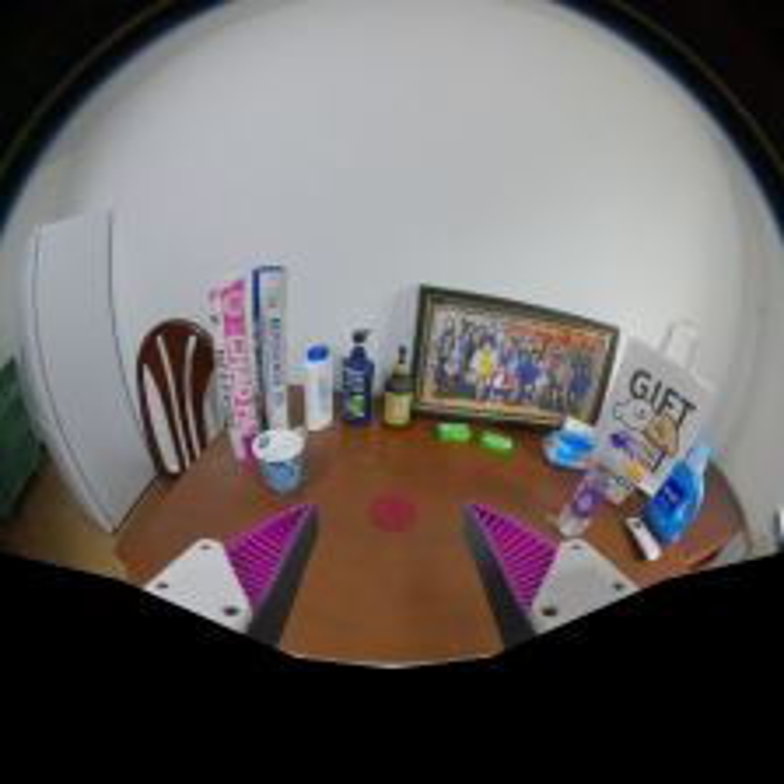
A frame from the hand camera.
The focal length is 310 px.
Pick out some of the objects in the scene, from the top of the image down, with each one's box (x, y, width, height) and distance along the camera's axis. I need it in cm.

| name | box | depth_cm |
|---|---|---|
| framed group photo | [413, 287, 207, 140] | 78.1 |
| brown wooden chair | [136, 318, 78, 162] | 76.5 |
| dark blue pump bottle | [343, 329, 31, 98] | 69.9 |
| green small box | [438, 424, 34, 17] | 75.2 |
| white blue paper cup | [252, 427, 52, 70] | 54.7 |
| clear plastic bottle | [556, 430, 74, 106] | 41.0 |
| green small box | [480, 430, 34, 25] | 72.7 |
| blue tissue pack | [542, 430, 53, 39] | 66.5 |
| red round coaster | [371, 494, 45, 38] | 53.7 |

